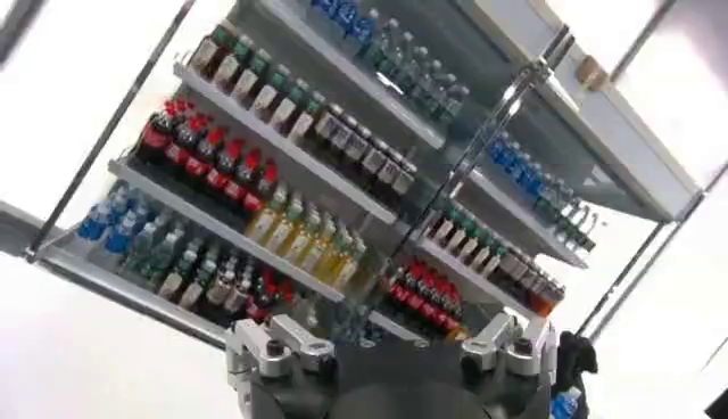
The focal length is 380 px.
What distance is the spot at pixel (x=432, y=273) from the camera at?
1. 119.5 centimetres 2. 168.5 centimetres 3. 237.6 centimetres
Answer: 2. 168.5 centimetres
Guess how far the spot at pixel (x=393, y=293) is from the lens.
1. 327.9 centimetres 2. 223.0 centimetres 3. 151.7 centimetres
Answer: 3. 151.7 centimetres
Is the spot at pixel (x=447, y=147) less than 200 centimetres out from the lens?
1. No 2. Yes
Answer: 2. Yes
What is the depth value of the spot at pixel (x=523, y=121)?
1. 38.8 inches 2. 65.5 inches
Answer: 2. 65.5 inches
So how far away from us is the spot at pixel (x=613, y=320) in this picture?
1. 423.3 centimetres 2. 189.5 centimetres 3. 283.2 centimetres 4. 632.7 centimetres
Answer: 3. 283.2 centimetres
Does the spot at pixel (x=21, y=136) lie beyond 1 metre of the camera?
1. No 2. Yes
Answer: 2. Yes
